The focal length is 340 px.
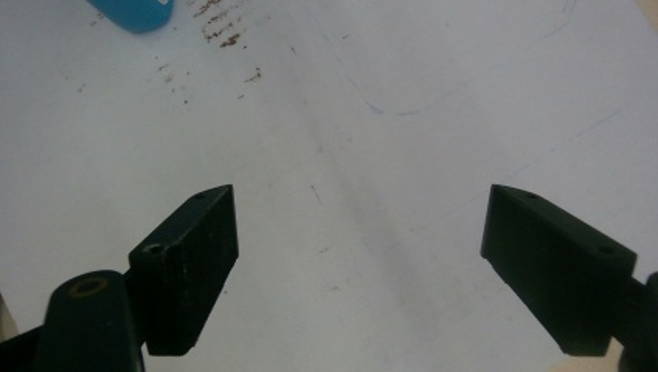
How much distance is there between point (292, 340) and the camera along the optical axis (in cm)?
23.3

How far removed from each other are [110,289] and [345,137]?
0.634ft

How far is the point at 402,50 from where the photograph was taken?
243mm

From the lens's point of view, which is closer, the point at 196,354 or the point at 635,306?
the point at 635,306

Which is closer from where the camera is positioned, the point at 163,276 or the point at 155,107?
the point at 163,276

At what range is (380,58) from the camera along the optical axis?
24.4 cm

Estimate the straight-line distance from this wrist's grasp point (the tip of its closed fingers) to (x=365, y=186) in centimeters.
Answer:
12.7

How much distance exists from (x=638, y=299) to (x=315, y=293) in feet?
0.630

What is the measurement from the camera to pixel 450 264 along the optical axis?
23.2cm

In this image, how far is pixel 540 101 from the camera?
236 mm

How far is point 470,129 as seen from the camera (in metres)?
0.237

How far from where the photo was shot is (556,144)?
234 mm

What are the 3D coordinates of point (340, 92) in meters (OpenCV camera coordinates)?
(0.009, -0.067, 0.243)

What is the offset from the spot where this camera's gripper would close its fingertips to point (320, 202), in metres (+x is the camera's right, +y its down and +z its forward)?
(-0.014, 0.005, 0.126)

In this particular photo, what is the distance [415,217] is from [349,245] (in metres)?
0.049

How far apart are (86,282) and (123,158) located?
214 mm

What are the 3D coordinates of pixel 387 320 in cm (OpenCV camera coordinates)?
(4.0, 9.2, 23.1)

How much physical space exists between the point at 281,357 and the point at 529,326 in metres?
0.170

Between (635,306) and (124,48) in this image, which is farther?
(124,48)

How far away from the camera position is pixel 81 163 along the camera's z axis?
0.249 metres

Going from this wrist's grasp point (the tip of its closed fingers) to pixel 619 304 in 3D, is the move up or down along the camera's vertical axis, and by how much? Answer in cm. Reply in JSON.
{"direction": "down", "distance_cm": 1.7}

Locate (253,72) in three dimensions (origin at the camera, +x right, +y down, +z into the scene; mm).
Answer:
(-55, -83, 247)

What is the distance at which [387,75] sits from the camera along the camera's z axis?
0.796 ft

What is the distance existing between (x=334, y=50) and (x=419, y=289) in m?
0.180

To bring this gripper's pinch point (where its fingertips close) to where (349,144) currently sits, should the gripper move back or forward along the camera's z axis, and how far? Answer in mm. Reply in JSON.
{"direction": "forward", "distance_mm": 128}
